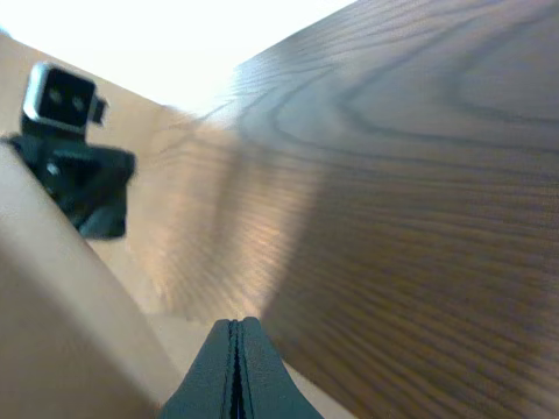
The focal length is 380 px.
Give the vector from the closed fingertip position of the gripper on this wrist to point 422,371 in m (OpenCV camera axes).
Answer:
(0.077, 0.042, 0.090)

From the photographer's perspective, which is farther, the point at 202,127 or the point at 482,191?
the point at 202,127

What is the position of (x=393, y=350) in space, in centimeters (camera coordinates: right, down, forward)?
(5.7, 7.2, 20.0)

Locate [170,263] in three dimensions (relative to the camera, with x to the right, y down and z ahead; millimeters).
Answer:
(-154, 76, 520)

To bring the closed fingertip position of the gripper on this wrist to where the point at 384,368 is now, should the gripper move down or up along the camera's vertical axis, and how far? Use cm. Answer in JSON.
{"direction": "down", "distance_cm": 4.7}

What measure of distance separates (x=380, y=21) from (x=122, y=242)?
73.2 cm

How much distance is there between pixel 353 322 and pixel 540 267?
0.100 meters

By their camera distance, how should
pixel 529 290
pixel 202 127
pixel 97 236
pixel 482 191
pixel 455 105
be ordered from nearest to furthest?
pixel 529 290
pixel 482 191
pixel 455 105
pixel 97 236
pixel 202 127

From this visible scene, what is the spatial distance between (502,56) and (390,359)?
0.535 ft

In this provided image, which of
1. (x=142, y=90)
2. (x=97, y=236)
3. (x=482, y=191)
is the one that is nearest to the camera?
(x=482, y=191)

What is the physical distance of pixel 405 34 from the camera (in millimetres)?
264

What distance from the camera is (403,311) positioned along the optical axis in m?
0.202

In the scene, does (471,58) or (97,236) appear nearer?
(471,58)

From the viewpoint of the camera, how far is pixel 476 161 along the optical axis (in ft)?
0.639

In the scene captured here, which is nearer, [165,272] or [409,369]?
[409,369]

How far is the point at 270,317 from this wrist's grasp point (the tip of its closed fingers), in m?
0.204

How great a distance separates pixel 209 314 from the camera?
378mm

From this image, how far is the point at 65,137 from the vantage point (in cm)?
28.2

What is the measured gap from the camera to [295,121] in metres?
0.352

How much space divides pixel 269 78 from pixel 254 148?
3.44 inches

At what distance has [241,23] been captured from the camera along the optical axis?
1.564 feet

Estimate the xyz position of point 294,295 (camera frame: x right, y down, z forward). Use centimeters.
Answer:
(1.0, 6.2, 27.8)

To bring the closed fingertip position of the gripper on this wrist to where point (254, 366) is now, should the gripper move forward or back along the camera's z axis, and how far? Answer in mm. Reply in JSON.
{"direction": "back", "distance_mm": 28}

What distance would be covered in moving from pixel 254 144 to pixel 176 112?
0.437m

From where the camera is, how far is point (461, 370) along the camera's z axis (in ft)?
0.561

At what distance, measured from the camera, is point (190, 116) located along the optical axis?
66.6 cm

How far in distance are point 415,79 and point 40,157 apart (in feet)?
0.823
